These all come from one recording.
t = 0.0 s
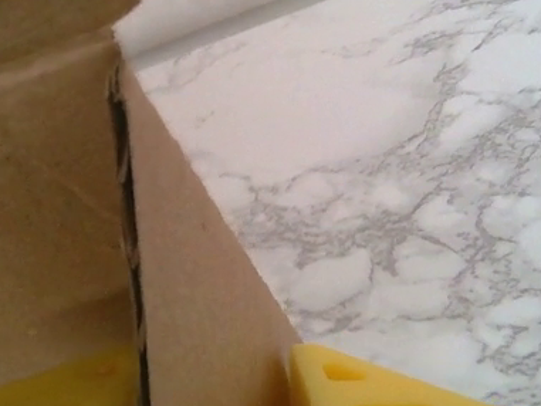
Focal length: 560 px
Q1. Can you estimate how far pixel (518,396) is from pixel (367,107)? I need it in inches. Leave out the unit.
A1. 6.1

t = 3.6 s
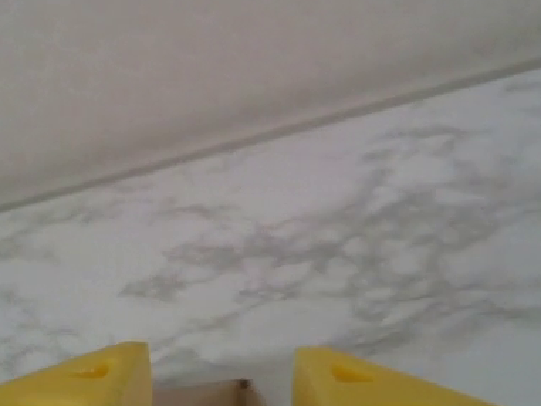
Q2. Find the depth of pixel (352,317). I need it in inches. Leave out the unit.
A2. 16.4

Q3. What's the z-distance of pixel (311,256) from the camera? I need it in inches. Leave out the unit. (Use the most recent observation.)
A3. 18.5

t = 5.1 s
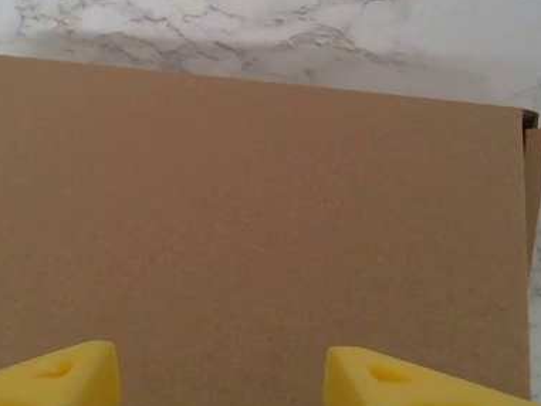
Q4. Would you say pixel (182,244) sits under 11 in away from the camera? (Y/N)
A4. Y.

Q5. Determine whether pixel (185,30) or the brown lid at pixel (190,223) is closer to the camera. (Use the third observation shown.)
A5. brown lid at pixel (190,223)

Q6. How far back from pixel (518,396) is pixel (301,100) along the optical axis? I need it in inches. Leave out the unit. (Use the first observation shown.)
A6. 4.0

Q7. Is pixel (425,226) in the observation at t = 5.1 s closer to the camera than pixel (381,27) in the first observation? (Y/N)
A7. Y.

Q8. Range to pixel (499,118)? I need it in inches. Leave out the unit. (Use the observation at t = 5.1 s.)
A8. 8.2

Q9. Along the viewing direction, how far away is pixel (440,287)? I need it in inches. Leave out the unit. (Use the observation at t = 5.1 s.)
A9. 6.3

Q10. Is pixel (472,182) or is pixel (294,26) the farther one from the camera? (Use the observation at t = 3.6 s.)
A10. pixel (294,26)

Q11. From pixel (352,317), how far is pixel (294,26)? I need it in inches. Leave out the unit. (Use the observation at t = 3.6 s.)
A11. 11.5

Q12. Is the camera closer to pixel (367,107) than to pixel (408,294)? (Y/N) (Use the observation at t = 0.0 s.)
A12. N.

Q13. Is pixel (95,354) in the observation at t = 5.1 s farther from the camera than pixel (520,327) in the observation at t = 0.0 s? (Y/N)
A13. N.

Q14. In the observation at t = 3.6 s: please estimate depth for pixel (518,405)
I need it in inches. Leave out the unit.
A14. 13.6

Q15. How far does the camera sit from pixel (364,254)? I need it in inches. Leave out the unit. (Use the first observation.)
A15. 10.3

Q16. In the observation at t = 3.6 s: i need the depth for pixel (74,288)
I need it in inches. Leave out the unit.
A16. 20.7

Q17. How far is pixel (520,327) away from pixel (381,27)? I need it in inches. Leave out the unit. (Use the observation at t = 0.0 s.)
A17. 7.3

